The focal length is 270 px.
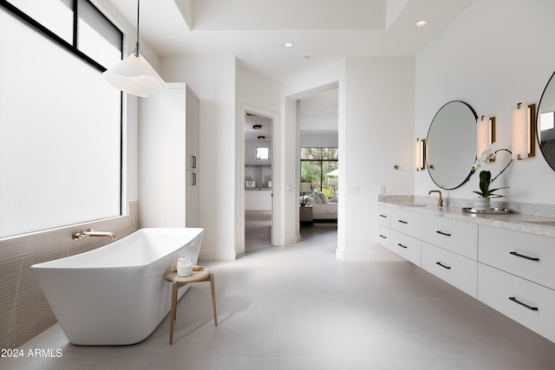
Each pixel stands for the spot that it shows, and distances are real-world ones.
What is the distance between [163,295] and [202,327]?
0.38 metres

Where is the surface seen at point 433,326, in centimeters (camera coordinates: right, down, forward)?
(119, 108, 209)

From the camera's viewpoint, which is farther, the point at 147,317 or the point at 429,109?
the point at 429,109

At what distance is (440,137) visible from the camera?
10.7 feet

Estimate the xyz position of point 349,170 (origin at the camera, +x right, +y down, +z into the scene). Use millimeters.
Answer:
(1019, -207, 3855)

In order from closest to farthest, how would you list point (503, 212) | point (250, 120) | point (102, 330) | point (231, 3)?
point (102, 330) → point (503, 212) → point (231, 3) → point (250, 120)

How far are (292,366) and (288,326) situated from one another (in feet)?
1.51

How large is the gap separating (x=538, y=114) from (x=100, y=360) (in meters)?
3.40

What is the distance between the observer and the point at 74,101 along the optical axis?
239 centimetres

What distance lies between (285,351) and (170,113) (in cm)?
284

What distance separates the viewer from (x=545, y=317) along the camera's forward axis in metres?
1.35

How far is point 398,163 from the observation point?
12.6 ft

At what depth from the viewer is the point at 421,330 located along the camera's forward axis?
2025 mm

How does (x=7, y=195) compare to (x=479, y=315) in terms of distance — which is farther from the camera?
(x=479, y=315)

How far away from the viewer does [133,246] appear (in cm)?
262

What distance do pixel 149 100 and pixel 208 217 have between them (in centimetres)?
170

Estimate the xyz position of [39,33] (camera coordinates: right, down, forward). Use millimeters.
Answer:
(-1752, -1117, 2016)

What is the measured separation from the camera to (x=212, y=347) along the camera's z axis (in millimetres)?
1797

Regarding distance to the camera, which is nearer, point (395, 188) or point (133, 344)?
point (133, 344)

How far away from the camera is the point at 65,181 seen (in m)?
2.29

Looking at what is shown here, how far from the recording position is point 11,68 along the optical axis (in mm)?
1809

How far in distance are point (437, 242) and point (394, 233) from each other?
92 centimetres

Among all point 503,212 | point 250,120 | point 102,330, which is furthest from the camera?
point 250,120
